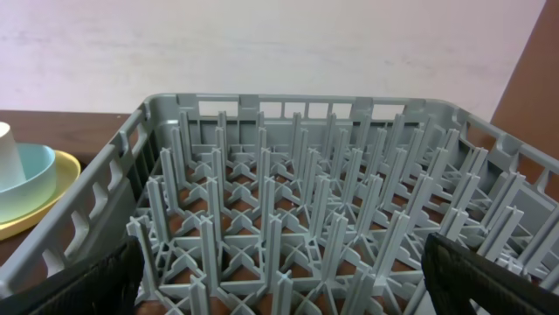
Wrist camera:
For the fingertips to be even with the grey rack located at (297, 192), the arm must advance 26 centimetres.
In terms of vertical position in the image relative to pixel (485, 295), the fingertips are further up.
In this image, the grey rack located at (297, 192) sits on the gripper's right.
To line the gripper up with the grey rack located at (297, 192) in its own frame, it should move 3 centimetres right and 13 centimetres down.
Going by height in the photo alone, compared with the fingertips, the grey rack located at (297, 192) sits higher.
